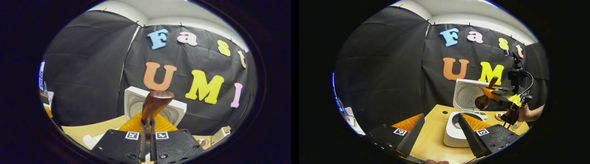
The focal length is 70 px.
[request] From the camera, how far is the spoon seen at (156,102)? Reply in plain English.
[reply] 0.077 m.
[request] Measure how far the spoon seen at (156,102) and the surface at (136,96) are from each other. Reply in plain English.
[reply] Somewhere around 0.183 m.
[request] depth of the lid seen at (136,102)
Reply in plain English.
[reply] I'd estimate 0.258 m.
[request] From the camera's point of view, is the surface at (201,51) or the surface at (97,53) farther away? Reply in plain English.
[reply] I think the surface at (97,53).
